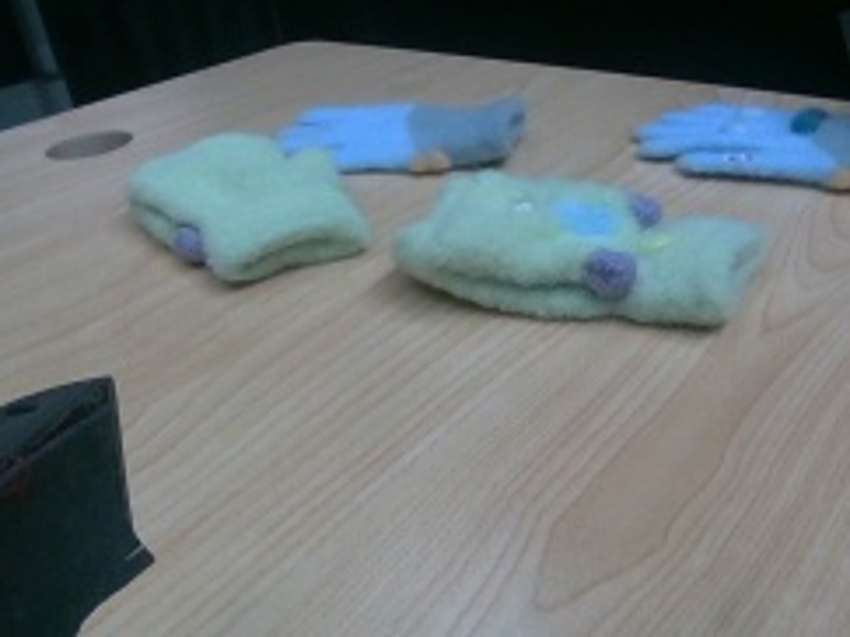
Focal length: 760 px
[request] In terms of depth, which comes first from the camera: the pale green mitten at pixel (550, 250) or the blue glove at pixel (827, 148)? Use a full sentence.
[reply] Of the blue glove at pixel (827, 148) and the pale green mitten at pixel (550, 250), the one nearer the lens is the pale green mitten.
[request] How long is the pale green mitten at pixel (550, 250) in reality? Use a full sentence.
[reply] Physically, the pale green mitten at pixel (550, 250) is about 117 mm in length.
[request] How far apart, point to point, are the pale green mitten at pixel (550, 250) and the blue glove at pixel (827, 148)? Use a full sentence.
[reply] A string stretched from the pale green mitten at pixel (550, 250) to the blue glove at pixel (827, 148) would measure 165 mm.
